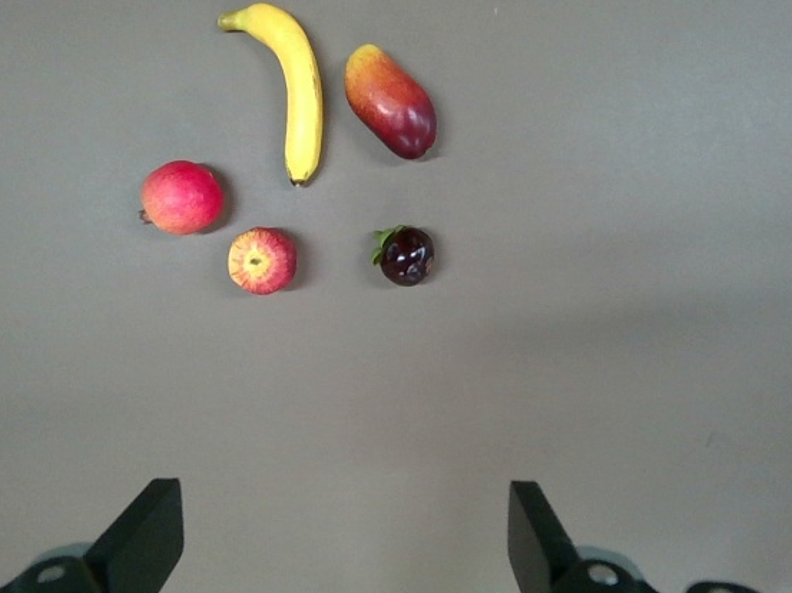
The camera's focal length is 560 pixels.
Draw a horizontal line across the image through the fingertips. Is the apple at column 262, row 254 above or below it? above
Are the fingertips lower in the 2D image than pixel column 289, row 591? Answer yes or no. no
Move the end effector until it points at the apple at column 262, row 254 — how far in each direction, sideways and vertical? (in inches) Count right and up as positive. (-4.3, +2.9)
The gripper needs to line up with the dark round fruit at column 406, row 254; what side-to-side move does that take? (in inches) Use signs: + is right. +1.4
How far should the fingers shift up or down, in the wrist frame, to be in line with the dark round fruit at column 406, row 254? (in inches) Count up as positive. +2.9
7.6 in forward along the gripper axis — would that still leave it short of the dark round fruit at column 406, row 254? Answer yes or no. yes
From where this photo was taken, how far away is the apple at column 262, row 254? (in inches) 22.0
